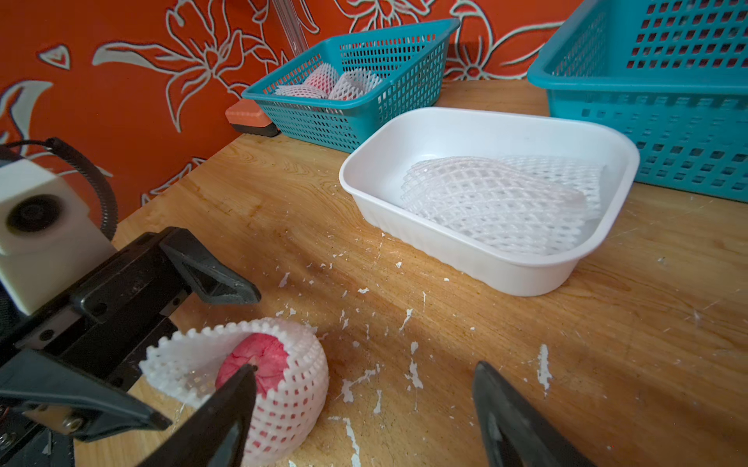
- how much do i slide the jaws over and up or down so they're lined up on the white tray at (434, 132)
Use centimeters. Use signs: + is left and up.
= -9.0, +3.8
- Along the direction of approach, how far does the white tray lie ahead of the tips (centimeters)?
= 30.9
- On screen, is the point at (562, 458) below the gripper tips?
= yes
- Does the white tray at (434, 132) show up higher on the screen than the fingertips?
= yes
